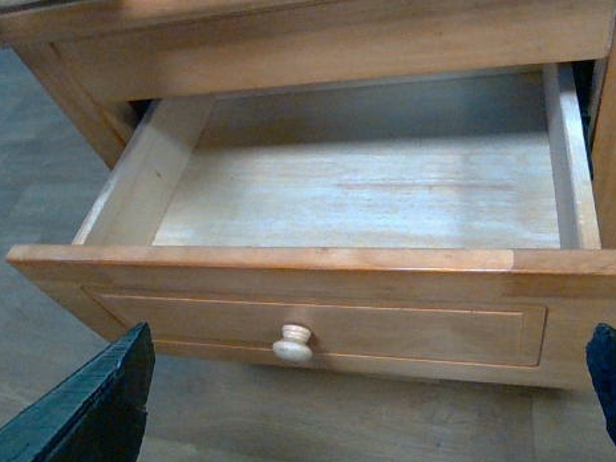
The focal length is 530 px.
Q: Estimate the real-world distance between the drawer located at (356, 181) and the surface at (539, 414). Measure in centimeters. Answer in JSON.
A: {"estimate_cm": 34.9}
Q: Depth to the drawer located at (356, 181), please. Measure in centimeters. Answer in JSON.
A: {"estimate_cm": 45.9}
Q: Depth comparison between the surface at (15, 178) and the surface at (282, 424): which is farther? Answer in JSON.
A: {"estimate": "surface at (15, 178)"}
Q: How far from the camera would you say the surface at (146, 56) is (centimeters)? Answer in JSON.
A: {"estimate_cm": 38.2}
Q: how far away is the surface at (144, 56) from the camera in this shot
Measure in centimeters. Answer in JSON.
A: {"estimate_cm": 38.3}
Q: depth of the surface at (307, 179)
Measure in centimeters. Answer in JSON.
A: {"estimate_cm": 47.6}
